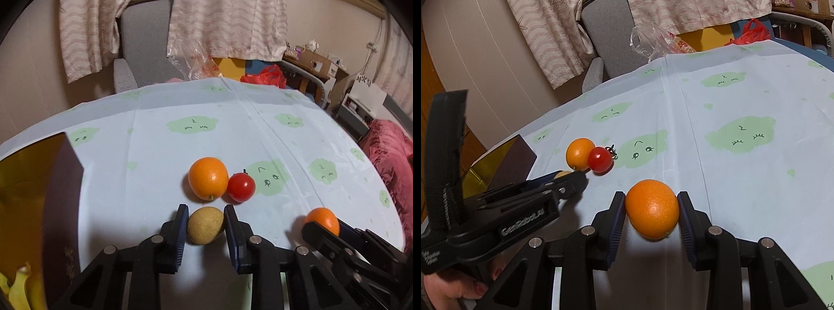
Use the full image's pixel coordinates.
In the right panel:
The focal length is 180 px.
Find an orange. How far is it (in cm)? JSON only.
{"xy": [652, 209], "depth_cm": 10.2}
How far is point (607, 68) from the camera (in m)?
0.855
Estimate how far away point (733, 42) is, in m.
0.595
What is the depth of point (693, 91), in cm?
23.8
